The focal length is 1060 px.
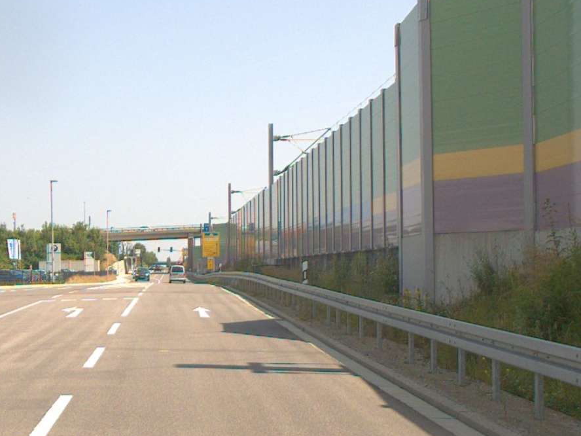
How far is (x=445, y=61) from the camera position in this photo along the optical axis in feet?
70.2

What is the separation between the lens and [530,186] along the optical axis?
19.9m

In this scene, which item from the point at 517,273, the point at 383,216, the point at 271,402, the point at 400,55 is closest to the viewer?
the point at 271,402

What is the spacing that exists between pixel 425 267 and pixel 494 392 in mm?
9600

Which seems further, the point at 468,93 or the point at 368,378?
the point at 468,93

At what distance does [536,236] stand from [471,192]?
1.84 metres

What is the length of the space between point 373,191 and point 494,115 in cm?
1423

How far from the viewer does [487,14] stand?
20725mm

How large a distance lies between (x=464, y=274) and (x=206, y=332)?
5204 mm

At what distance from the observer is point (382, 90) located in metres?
32.8

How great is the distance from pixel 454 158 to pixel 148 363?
8649 mm

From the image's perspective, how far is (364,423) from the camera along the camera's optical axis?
1011 centimetres

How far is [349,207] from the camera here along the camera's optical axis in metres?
38.7

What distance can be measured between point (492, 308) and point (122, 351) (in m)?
6.55

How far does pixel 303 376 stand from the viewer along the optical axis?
14029mm

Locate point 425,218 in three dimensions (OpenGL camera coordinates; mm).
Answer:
(2707, -23, -21735)

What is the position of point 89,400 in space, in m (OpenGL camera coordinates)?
(-2.15, -1.87, -11.14)

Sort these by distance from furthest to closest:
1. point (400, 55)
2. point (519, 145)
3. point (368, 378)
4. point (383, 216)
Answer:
1. point (383, 216)
2. point (400, 55)
3. point (519, 145)
4. point (368, 378)

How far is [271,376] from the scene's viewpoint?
14041 mm

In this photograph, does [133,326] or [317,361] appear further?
[133,326]

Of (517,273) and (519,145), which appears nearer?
(517,273)

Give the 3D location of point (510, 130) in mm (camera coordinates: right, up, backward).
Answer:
(4094, 1552, -20343)

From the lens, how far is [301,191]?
52.6 meters
